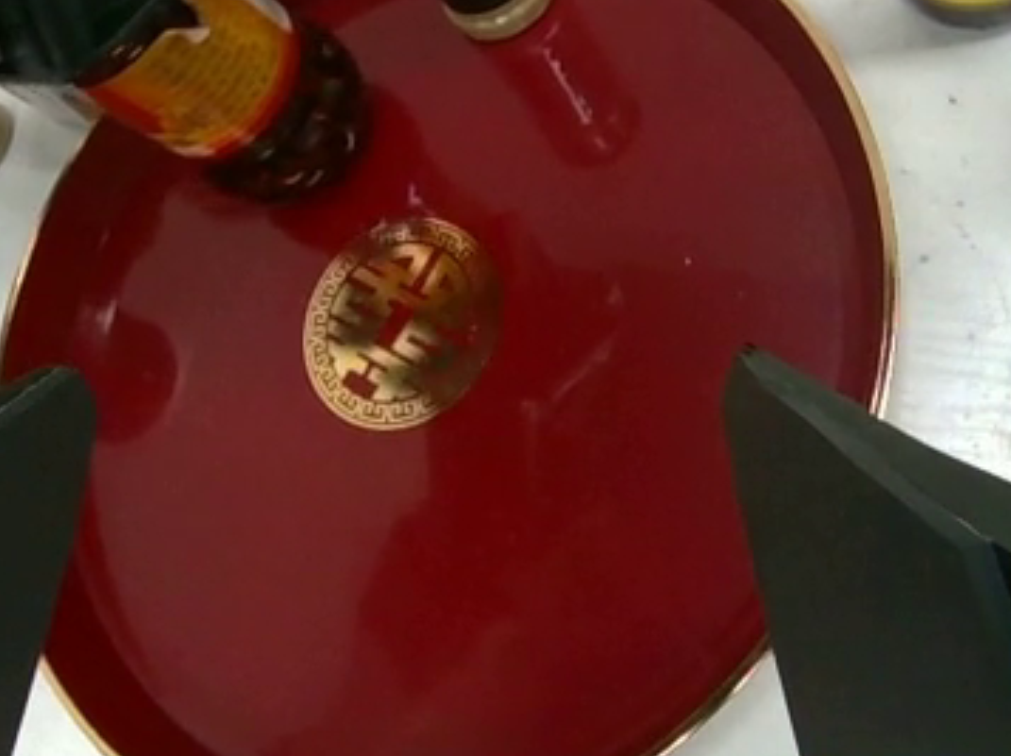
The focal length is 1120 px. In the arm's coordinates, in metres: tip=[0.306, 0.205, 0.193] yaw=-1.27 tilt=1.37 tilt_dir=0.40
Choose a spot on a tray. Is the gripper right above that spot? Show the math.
Tray: pixel (664, 406)
Going straight down, the gripper lands at: (722, 586)
Error right in the image ≈ -0.010 m
Error up in the image ≈ 0.049 m
Image right, in the arm's axes = (cos(yaw), sin(yaw)) = (cos(-1.27), sin(-1.27)) = (0.296, -0.955)
Image up, in the arm's axes = (-sin(yaw), cos(yaw)) = (0.955, 0.296)
Move = error right · image right + error up · image up = -0.010 · (0.296, -0.955) + 0.049 · (0.955, 0.296) = (0.044, 0.024) m
Goal = tip + move = (0.306, 0.205) + (0.044, 0.024) = (0.350, 0.229) m
Distance to move = √(0.044² + 0.024²) = 0.050 m
Lined up (within 0.02 m)? 0.050 ≥ 0.02, so no
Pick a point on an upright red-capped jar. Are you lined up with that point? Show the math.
Upright red-capped jar: pixel (213, 75)
Going straight down, the gripper lands at: (722, 586)
Error right in the image ≈ -0.110 m
Error up in the image ≈ 0.142 m
Image right, in the arm's axes = (cos(yaw), sin(yaw)) = (cos(-1.27), sin(-1.27)) = (0.296, -0.955)
Image up, in the arm's axes = (-sin(yaw), cos(yaw)) = (0.955, 0.296)
Move = error right · image right + error up · image up = -0.110 · (0.296, -0.955) + 0.142 · (0.955, 0.296) = (0.103, 0.147) m
Goal = tip + move = (0.306, 0.205) + (0.103, 0.147) = (0.409, 0.352) m
Distance to move = √(0.103² + 0.147²) = 0.179 m
Lined up (within 0.02 m)? 0.179 ≥ 0.02, so no
